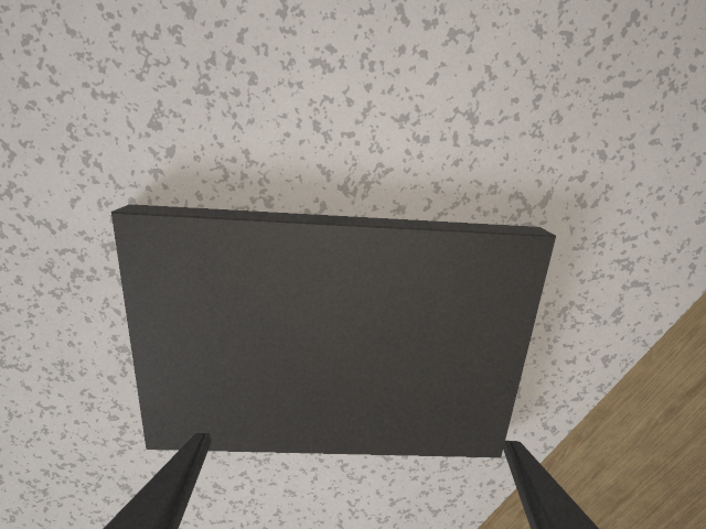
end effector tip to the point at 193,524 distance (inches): 9
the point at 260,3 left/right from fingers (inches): 2 to the left
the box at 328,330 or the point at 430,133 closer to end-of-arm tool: box at 328,330
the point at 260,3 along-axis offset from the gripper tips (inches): 5
